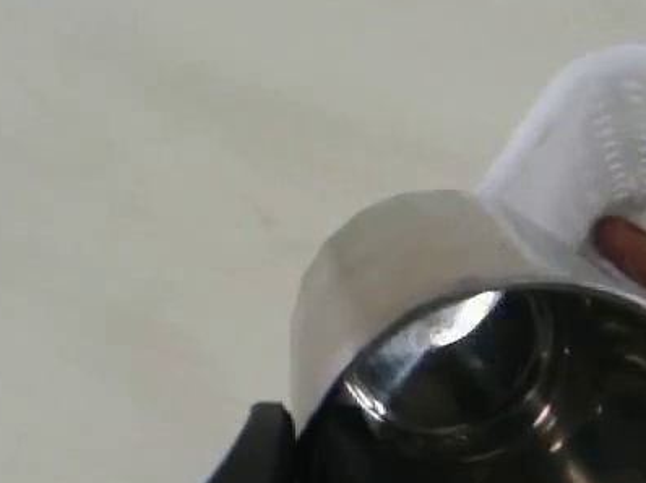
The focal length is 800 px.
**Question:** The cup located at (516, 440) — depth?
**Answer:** approx. 15.9 cm

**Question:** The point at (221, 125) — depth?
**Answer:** approx. 34.3 cm

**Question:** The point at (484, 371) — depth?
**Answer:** approx. 16.3 cm

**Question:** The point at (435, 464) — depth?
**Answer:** approx. 16.0 cm

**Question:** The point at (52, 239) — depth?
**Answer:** approx. 36.6 cm

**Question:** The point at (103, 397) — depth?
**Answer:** approx. 33.5 cm

